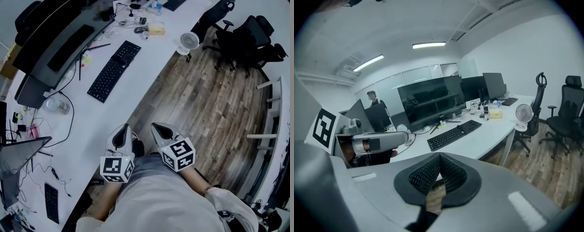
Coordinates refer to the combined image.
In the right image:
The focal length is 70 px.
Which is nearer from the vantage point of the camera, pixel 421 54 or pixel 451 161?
pixel 451 161

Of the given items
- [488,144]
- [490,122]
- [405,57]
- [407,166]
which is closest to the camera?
[407,166]

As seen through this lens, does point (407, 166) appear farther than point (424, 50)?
No

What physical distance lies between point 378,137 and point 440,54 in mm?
3868

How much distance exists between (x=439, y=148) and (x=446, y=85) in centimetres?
54.3

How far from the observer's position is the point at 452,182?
0.237 feet

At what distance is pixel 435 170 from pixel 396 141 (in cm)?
8.1

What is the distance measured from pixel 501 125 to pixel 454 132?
38.1 centimetres

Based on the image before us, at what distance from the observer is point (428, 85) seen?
1.970ft

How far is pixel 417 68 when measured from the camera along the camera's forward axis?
8.607ft

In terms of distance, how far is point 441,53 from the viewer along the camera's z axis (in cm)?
269.1

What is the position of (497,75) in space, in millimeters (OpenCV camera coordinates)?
(978, -673, 905)

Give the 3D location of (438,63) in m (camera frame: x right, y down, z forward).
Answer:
(-0.039, -2.366, 2.815)

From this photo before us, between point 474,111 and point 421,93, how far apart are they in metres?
0.690

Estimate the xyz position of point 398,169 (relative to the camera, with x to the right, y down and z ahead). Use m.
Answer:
(-0.040, 0.052, 0.056)

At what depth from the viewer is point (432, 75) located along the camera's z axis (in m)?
2.923

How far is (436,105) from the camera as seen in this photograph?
664mm

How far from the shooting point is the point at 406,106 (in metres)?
0.581

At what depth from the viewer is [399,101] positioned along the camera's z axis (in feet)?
9.049

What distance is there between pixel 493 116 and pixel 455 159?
27.15 inches

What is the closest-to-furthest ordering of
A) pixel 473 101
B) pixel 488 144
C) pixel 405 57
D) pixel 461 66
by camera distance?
pixel 488 144, pixel 473 101, pixel 405 57, pixel 461 66

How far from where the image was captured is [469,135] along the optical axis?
18.85 inches

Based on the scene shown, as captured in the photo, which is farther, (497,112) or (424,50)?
(424,50)
